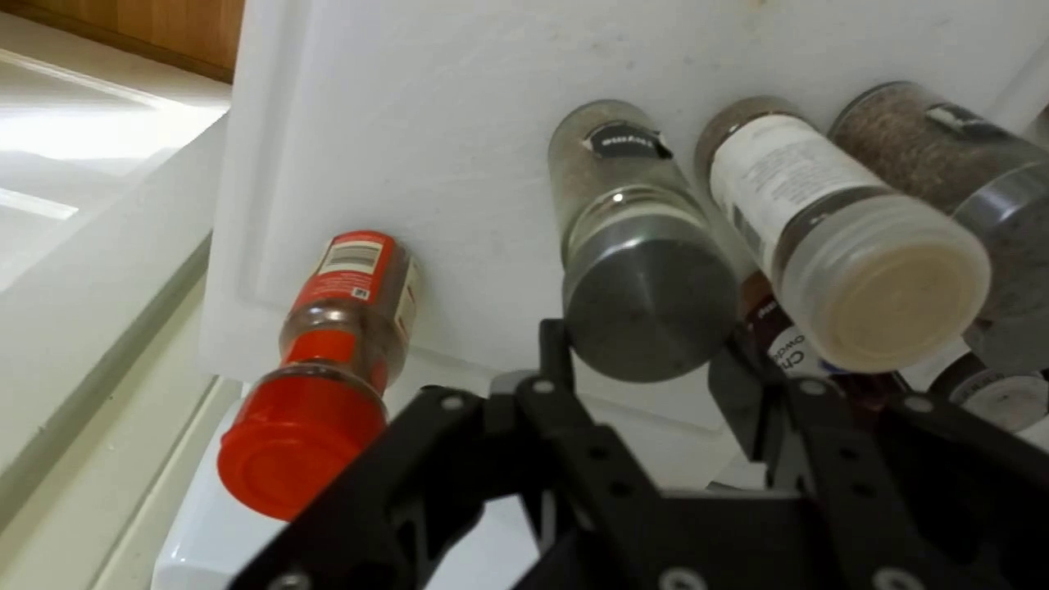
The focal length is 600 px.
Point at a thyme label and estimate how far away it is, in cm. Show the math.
Pixel: (628, 142)
Edge pixels: (584, 138), (662, 140)
Apparent span = sqrt((662 - 584)**2 + (140 - 138)**2) = 78 px
True span ~ 2.5 cm
Depth = focal length * true span / apparent span = 600 * 2.5 / 78 = 19.2 cm
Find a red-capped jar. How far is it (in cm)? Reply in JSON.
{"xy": [328, 361], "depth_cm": 18.4}
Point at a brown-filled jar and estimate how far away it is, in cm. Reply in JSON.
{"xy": [918, 147], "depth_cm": 19.1}
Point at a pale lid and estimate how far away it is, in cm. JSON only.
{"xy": [903, 293], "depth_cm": 14.7}
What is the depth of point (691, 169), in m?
0.239
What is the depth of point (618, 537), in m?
0.075
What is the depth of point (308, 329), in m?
0.201
